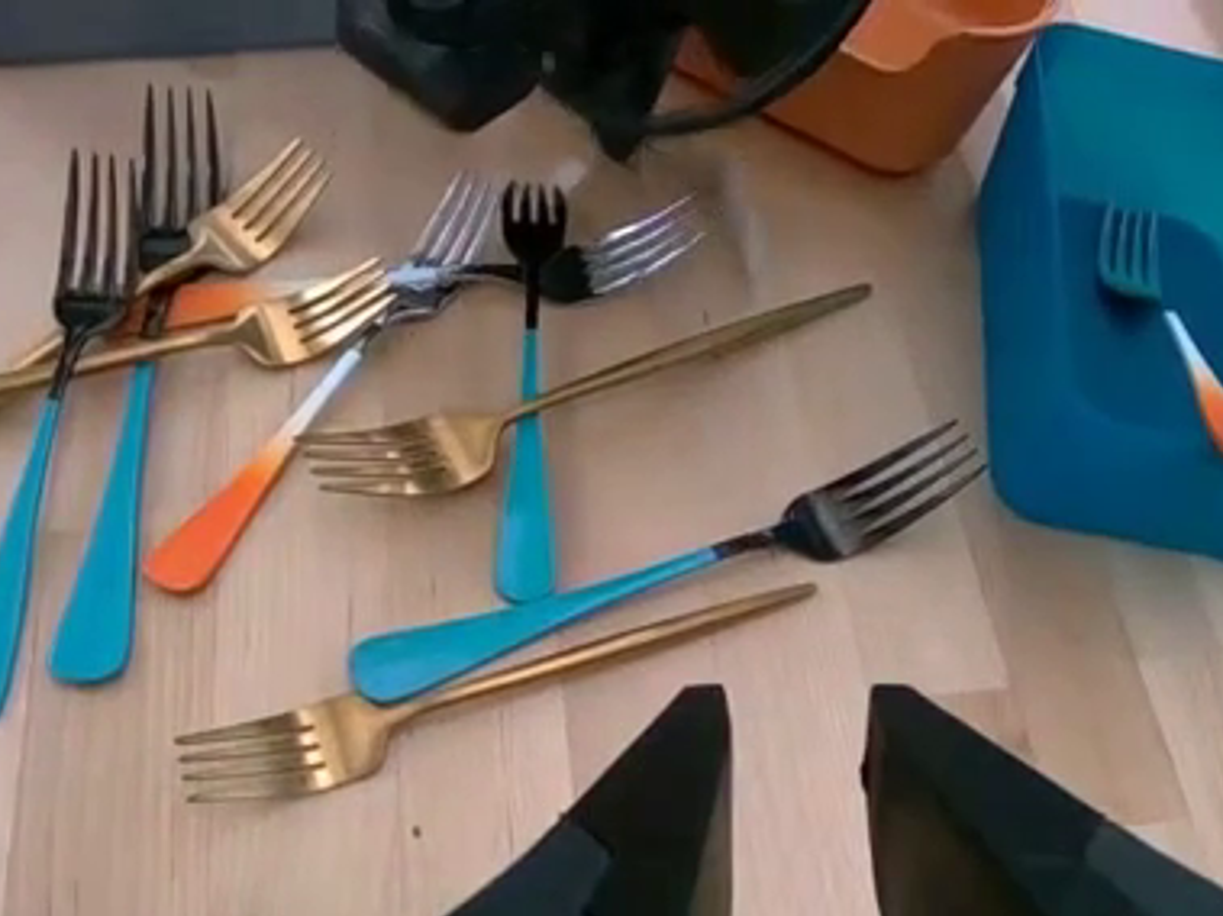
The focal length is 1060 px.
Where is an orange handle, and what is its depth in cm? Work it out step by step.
Location: (192, 553)
Opposite edges: (161, 585), (293, 453)
Apparent span = √((293 − 161)² + (585 − 453)²) = 187 px
Physical span ≈ 5.5 cm
Depth = focal length × physical span / apparent span = 1060 × 5.5 / 187 = 31.2 cm
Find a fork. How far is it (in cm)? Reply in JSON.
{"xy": [859, 511], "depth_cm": 34.6}
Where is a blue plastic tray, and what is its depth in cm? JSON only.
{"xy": [1182, 133], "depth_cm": 41.4}
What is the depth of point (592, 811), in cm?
7.7
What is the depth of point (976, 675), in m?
0.332
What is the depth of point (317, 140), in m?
0.381
